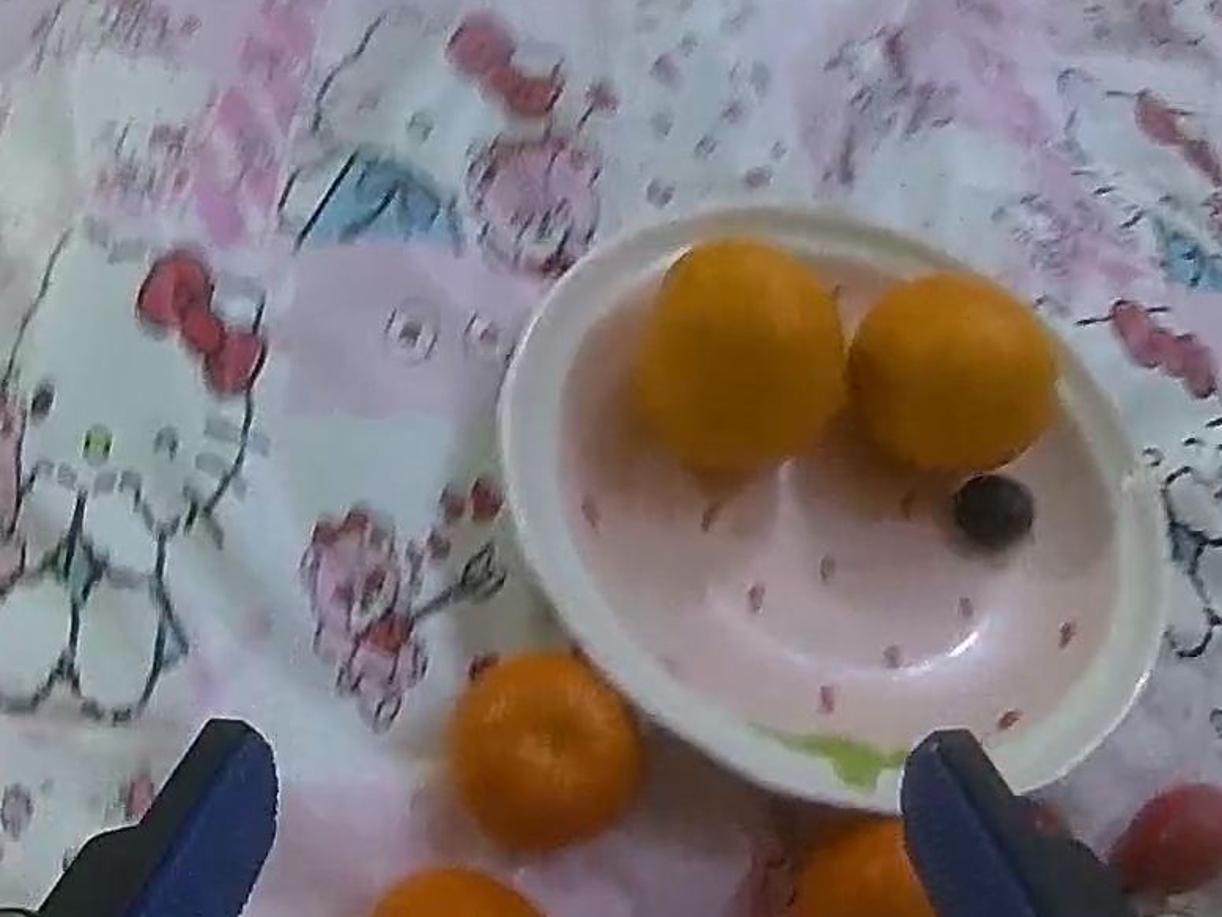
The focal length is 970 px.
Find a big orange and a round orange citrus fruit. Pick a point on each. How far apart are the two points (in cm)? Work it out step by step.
Big orange: pixel (540, 735), depth: about 19.7 cm
Round orange citrus fruit: pixel (740, 342), depth: about 23.7 cm
Offset in the image plane: about 9.9 cm
Depth offset = 23.7 - 19.7 = 4.0 cm
Straight-line distance = sqrt(offset in the image plane^2 + depth offset^2) = sqrt(9.9^2 + 4.0^2) = 10.7 cm
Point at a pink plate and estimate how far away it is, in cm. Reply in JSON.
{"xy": [802, 619], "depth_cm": 25.2}
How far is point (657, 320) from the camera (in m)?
0.248
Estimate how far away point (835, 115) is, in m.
0.342
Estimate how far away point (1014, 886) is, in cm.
8.0
